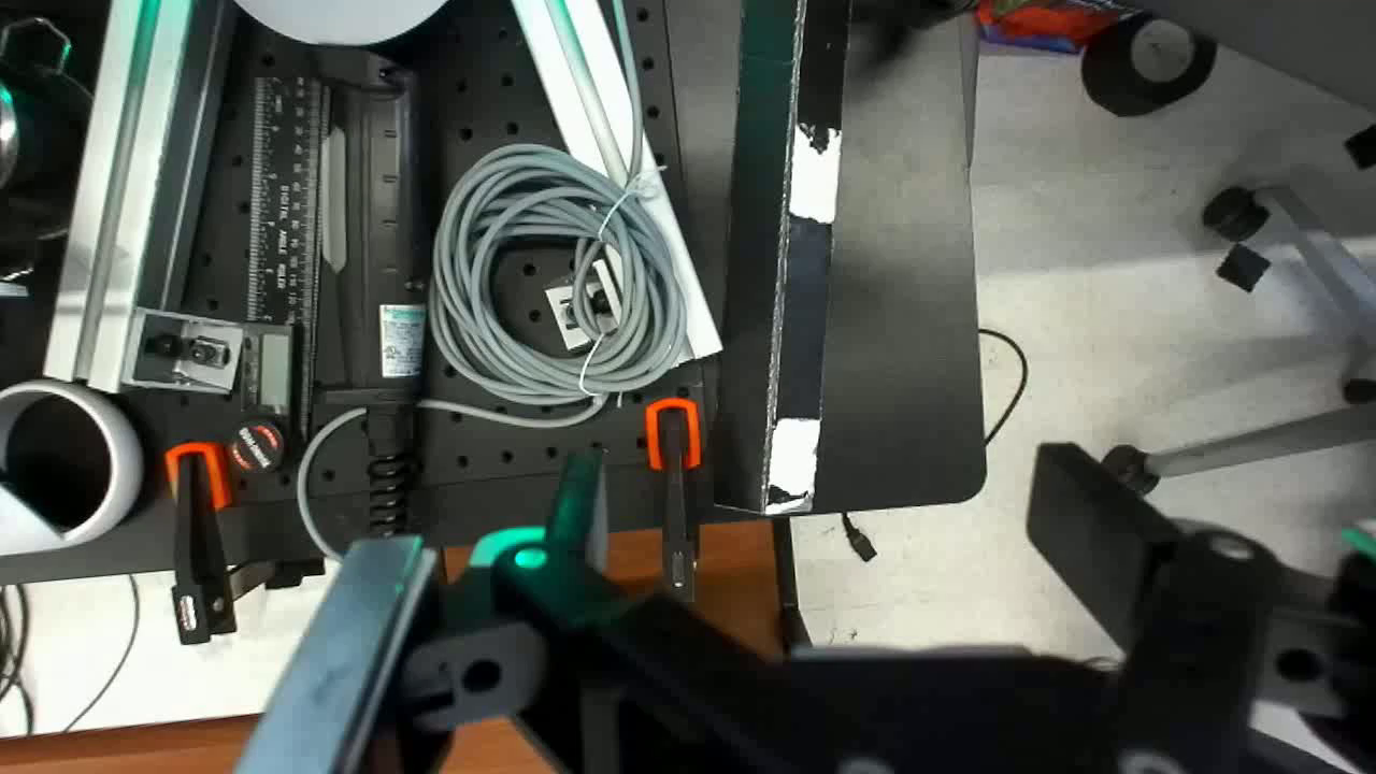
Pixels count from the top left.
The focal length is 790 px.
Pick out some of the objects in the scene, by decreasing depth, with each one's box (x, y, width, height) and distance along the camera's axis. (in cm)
- black tape roll: [1081, 13, 136, 104]; 121.4 cm
- white round object: [1130, 19, 66, 64]; 118.5 cm
- orange and black clamp: [645, 398, 57, 203]; 43.1 cm
- coiled gray cable: [429, 0, 257, 406]; 43.0 cm
- small metal bracket: [121, 309, 124, 86]; 42.6 cm
- orange and black clamp: [164, 443, 72, 202]; 42.0 cm
- black soldering iron: [316, 48, 114, 488]; 41.6 cm

